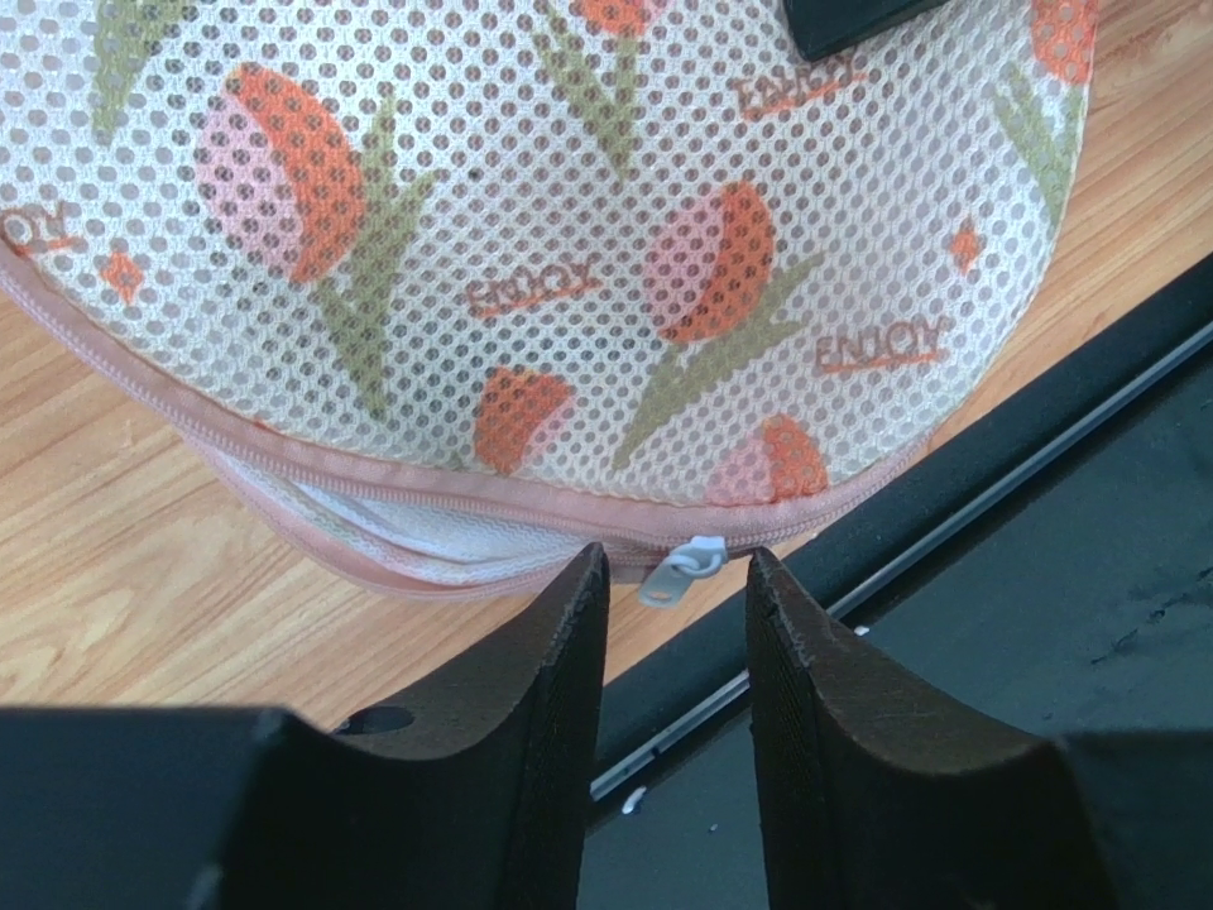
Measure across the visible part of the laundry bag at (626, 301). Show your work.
Real size ≈ 15.8 cm
Edges: (18, 301), (1027, 301)
Size in the image = 1027 - 18 = 1009 px
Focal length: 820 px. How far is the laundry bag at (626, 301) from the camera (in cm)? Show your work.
Depth = focal length × real size / size in the image = 820 × 15.8 / 1009 = 12.8 cm
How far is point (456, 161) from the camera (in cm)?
12.5
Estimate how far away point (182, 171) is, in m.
0.116
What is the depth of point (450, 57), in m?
0.122
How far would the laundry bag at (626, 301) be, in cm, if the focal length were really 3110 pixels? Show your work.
Depth = focal length × real size / size in the image = 3110 × 15.8 / 1009 = 48.7 cm
